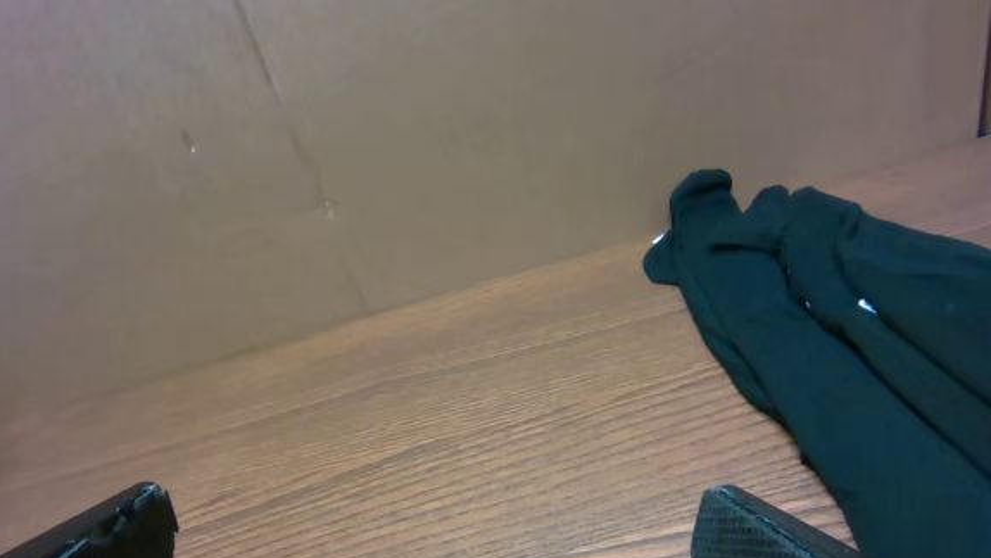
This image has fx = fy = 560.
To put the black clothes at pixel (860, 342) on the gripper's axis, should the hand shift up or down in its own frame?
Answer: down
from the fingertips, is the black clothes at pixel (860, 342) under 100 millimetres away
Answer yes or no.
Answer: no
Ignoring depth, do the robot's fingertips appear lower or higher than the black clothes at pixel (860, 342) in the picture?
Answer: lower
